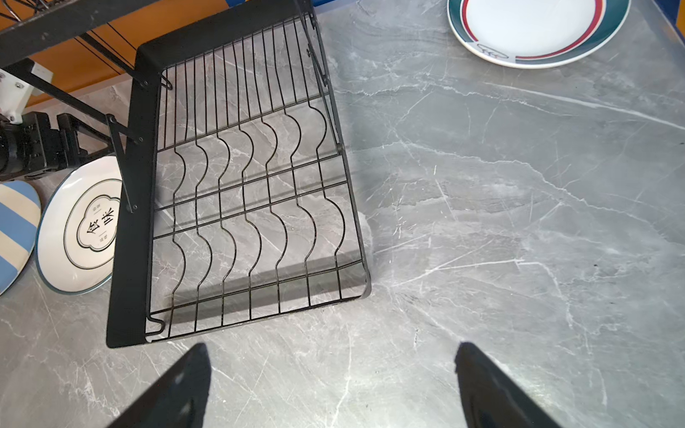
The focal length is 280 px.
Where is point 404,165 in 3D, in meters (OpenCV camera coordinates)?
(0.079, -0.058, 0.359)

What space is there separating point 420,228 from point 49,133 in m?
0.465

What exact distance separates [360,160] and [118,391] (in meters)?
0.417

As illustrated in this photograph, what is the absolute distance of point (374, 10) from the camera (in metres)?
0.431

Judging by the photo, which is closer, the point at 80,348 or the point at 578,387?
the point at 578,387

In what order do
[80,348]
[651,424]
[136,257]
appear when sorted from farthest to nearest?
[80,348], [136,257], [651,424]

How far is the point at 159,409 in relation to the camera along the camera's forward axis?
0.068 meters

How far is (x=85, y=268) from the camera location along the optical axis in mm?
420

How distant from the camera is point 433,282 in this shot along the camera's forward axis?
321mm

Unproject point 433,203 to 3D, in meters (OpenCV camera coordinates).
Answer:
(0.108, -0.012, 0.341)

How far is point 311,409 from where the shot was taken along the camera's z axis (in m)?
0.315

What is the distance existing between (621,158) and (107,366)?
0.663m

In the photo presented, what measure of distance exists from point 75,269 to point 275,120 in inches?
14.66

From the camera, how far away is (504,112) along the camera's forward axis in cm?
35.1

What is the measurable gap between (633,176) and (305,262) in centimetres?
36.6

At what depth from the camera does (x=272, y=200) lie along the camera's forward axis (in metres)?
0.382

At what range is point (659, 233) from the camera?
0.290 m

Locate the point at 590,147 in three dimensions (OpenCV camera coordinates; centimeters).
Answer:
(27.7, -7.0, 32.1)

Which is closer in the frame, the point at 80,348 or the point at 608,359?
the point at 608,359

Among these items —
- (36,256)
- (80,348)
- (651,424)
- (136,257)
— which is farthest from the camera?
(36,256)

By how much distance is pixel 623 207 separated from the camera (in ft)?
0.989

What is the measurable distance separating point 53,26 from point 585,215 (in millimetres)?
480

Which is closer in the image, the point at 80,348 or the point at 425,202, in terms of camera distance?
the point at 425,202
